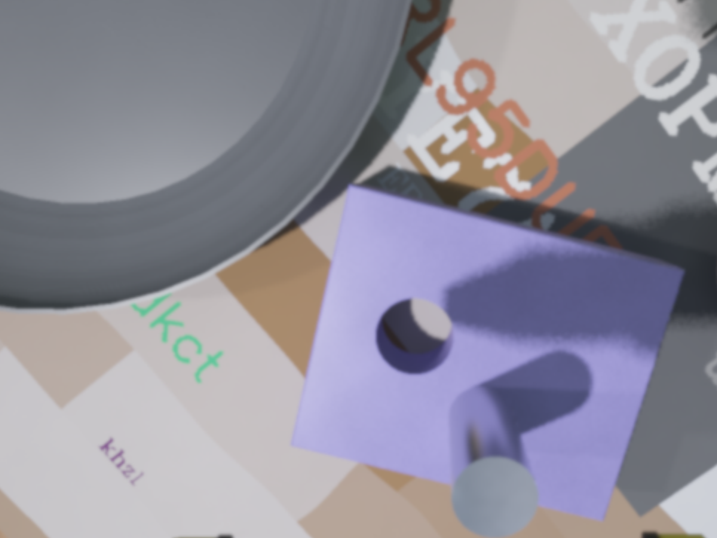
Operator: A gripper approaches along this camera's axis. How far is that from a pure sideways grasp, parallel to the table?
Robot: 80 degrees
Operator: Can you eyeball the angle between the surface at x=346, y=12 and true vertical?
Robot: 61 degrees
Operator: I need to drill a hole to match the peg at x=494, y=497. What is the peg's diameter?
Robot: 2 cm
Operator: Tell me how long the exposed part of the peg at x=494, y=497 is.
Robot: 5 cm
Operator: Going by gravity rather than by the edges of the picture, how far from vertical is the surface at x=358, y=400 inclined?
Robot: 90 degrees
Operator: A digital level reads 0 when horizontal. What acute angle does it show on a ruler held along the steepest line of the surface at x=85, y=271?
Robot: 39 degrees
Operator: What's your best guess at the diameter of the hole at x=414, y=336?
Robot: 2 cm
